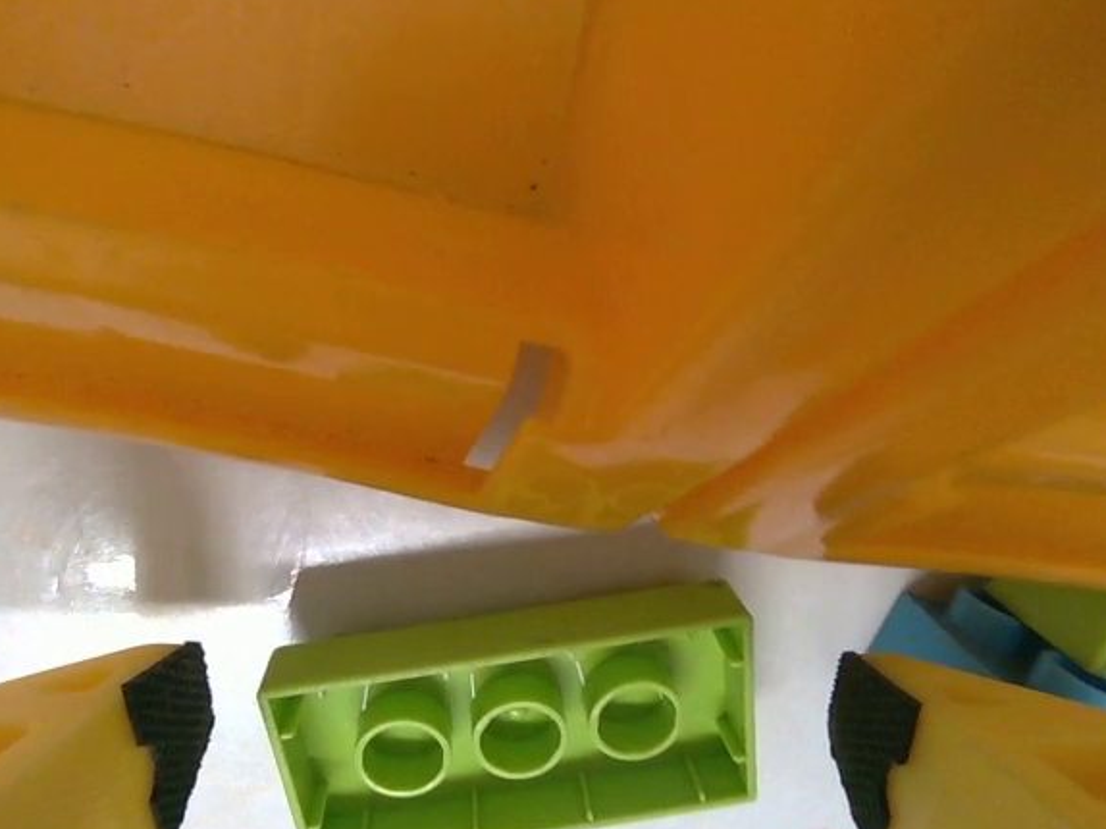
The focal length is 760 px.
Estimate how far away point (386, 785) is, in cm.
10.3
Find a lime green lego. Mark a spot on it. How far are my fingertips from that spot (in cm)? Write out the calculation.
Where the fingertips would meet: at (521, 685), depth ~ 9.4 cm
Lime green lego: at (598, 712), depth ~ 10.3 cm
Ahead = object depth - fingertip depth = 10.3 - 9.4 = 0.9 cm
Right of the fingertips ~ 1.1 cm
Down from the fingertips ~ 0.7 cm
Distance = sqrt(ahead**2 + right**2 + down**2) = sqrt(0.9**2 + 1.1**2 + 0.7**2) = 1.6 cm
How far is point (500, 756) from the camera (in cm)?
10.5
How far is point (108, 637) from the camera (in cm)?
10.6
